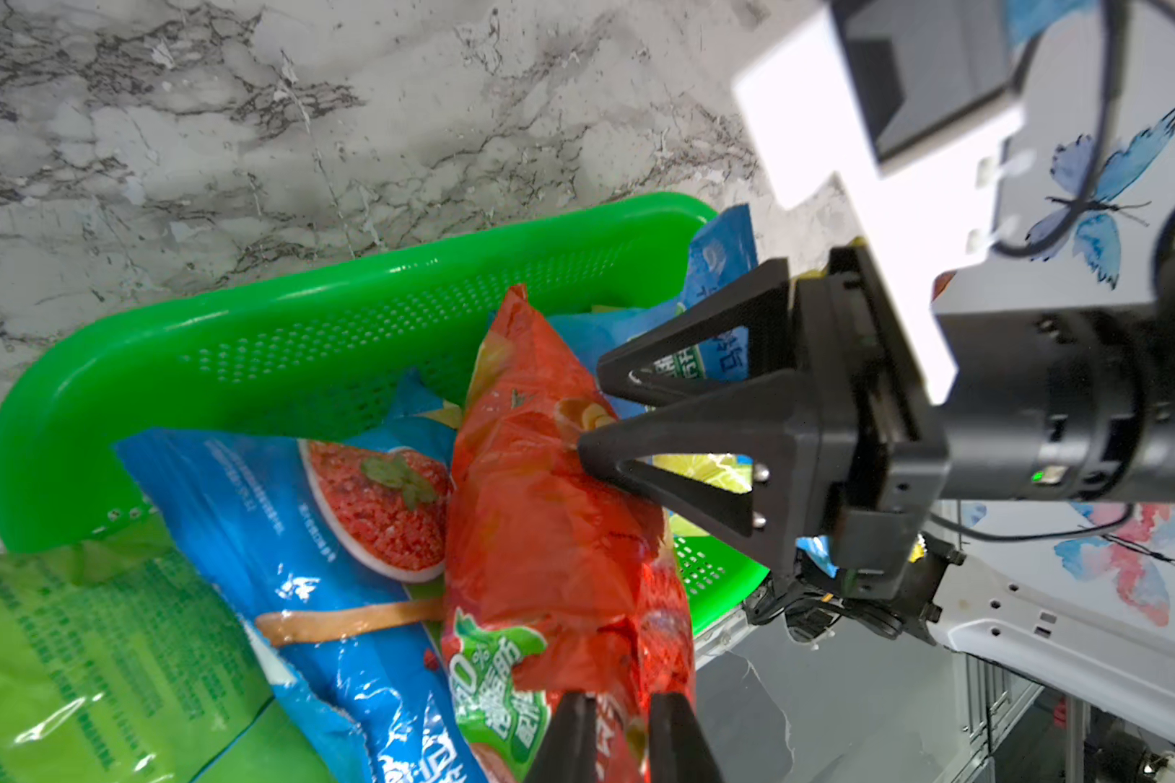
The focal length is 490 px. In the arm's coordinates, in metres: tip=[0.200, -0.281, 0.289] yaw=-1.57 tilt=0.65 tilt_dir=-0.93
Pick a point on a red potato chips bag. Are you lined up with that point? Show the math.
Red potato chips bag: pixel (569, 615)
Spot straight below the gripper: (596, 685)
Gap right in the image ≈ 0.001 m
Gap up in the image ≈ 0.009 m
Image right, in the arm's axes = (cos(yaw), sin(yaw)) = (cos(-1.57), sin(-1.57)) = (0.001, -1.000)
Image up, in the arm's axes = (-sin(yaw), cos(yaw)) = (1.000, 0.001)
Move = gap right · image right + gap up · image up = 0.001 · (0.001, -1.000) + 0.009 · (1.000, 0.001) = (0.009, -0.001) m
New position = tip + move = (0.200, -0.281) + (0.009, -0.001) = (0.209, -0.282) m
Distance to move = √(0.009² + (-0.001)²) = 0.009 m
Lined up (within 0.02 m)? 0.009 < 0.02, so yes
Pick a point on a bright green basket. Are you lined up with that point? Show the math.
Bright green basket: pixel (285, 356)
Spot straight below the gripper: (596, 685)
Gap right in the image ≈ -0.061 m
Gap up in the image ≈ 0.075 m
Image right, in the arm's axes = (cos(yaw), sin(yaw)) = (cos(-1.57), sin(-1.57)) = (0.001, -1.000)
Image up, in the arm's axes = (-sin(yaw), cos(yaw)) = (1.000, 0.001)
Move = gap right · image right + gap up · image up = -0.061 · (0.001, -1.000) + 0.075 · (1.000, 0.001) = (0.075, 0.061) m
New position = tip + move = (0.200, -0.281) + (0.075, 0.061) = (0.275, -0.220) m
Distance to move = √(0.075² + 0.061²) = 0.097 m
Lined up (within 0.02 m)? 0.097 ≥ 0.02, so no
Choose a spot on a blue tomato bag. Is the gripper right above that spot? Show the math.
Blue tomato bag: pixel (304, 525)
Spot straight below the gripper: (596, 685)
Gap right in the image ≈ -0.053 m
Gap up in the image ≈ 0.025 m
Image right, in the arm's axes = (cos(yaw), sin(yaw)) = (cos(-1.57), sin(-1.57)) = (0.001, -1.000)
Image up, in the arm's axes = (-sin(yaw), cos(yaw)) = (1.000, 0.001)
Move = gap right · image right + gap up · image up = -0.053 · (0.001, -1.000) + 0.025 · (1.000, 0.001) = (0.025, 0.053) m
New position = tip + move = (0.200, -0.281) + (0.025, 0.053) = (0.225, -0.228) m
Distance to move = √(0.025² + 0.053²) = 0.059 m
Lined up (within 0.02 m)? 0.059 ≥ 0.02, so no
